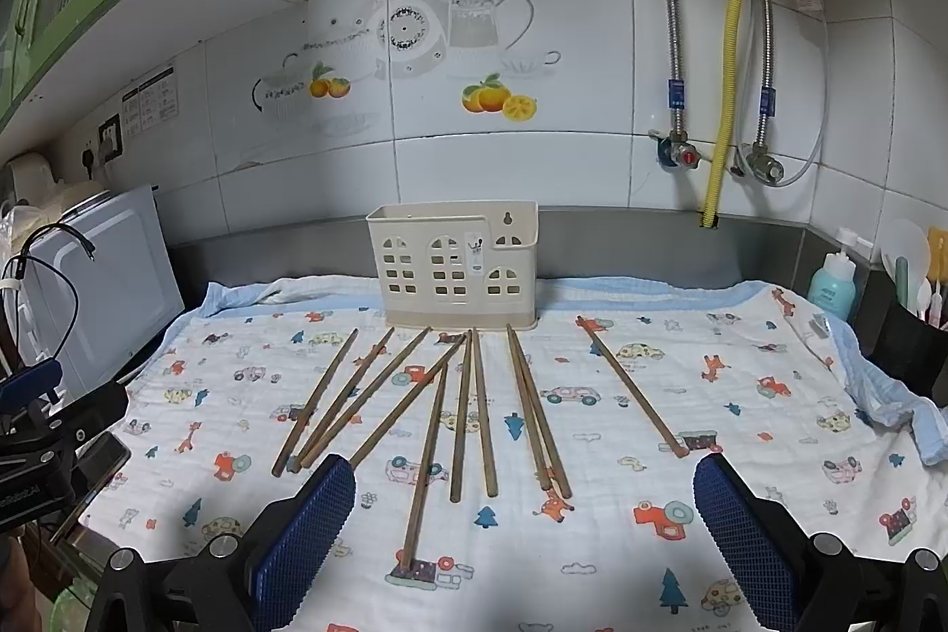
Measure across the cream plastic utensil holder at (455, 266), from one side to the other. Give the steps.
Real span ≈ 15.5 cm
Edges: (452, 201), (452, 328)
Apparent span = 328 − 201 = 127 px
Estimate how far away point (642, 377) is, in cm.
41.8
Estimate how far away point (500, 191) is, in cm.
56.5
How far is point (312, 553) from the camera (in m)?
0.078
